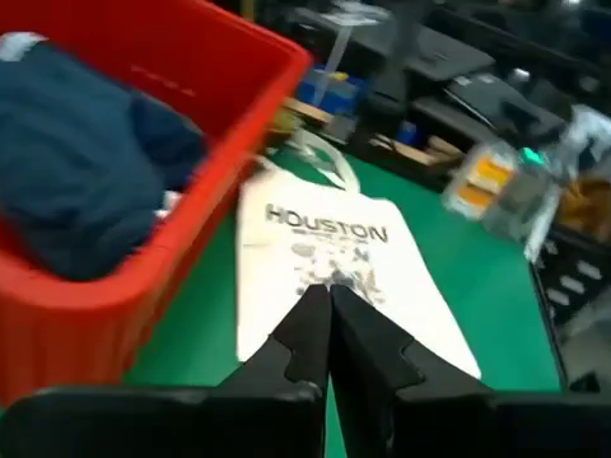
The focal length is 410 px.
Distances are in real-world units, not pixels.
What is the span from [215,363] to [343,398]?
0.353 meters

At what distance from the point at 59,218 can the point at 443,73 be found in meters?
1.079

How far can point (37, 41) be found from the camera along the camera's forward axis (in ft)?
1.607

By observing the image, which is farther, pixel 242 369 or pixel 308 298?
pixel 308 298

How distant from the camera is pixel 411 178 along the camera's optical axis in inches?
34.05

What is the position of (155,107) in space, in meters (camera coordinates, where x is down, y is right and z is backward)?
(-0.150, -0.185, -0.496)

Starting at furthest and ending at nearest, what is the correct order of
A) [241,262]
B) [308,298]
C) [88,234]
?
[241,262] → [88,234] → [308,298]

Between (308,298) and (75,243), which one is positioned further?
(75,243)

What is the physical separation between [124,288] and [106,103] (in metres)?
0.342

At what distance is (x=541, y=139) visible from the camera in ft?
2.484

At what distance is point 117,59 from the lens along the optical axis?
680 mm

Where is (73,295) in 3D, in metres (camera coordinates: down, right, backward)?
(0.033, -0.113, -0.192)

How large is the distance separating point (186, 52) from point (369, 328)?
678 millimetres

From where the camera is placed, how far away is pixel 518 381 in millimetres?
540

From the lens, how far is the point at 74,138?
1.373 feet

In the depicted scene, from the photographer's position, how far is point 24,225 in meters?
0.388

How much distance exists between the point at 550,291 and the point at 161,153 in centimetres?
86.7

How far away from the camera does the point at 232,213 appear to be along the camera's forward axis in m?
0.593

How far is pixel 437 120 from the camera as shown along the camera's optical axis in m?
1.074

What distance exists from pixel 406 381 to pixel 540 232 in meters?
0.843

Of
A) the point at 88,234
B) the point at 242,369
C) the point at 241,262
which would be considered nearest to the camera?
the point at 242,369

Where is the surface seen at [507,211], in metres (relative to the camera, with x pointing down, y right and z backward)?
(-0.032, 0.378, -0.801)

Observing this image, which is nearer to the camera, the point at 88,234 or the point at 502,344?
the point at 88,234
